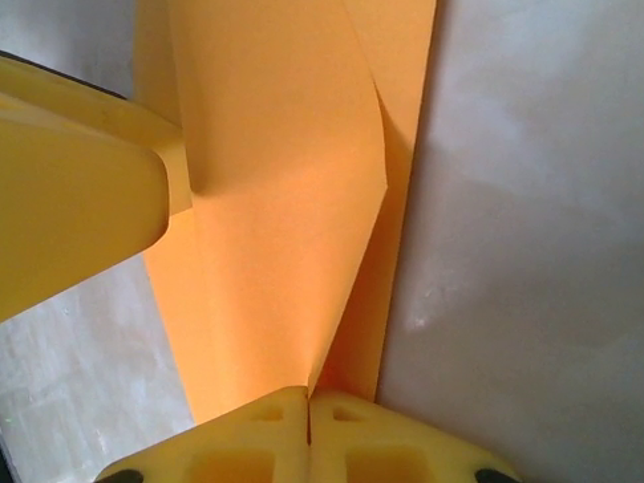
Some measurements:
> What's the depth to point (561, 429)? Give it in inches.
2.6
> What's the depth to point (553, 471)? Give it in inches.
2.7
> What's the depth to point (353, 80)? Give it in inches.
3.1
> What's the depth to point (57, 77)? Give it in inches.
4.7
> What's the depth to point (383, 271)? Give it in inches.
3.3
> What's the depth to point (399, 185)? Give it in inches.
3.1
